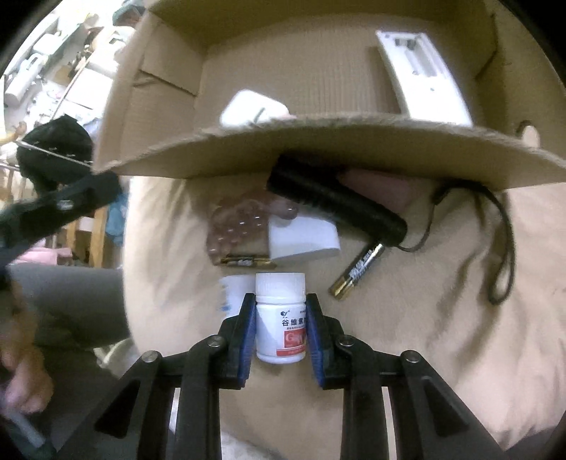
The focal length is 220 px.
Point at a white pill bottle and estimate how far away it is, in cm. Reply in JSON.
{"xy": [279, 318], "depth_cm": 10.3}
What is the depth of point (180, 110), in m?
0.169
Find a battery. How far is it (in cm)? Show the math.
Pixel: (357, 271)
Opposite edges: (333, 297), (379, 243)
Apparent size = √((379 − 333)² + (297 − 243)²) = 71 px
True size ≈ 4.4 cm
Depth = focal length × true size / apparent size = 220 × 4.4 / 71 = 13.6 cm
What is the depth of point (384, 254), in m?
0.123
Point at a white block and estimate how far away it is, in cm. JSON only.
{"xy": [302, 240], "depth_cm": 12.2}
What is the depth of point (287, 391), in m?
0.137
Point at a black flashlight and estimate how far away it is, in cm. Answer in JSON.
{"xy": [336, 203], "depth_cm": 11.4}
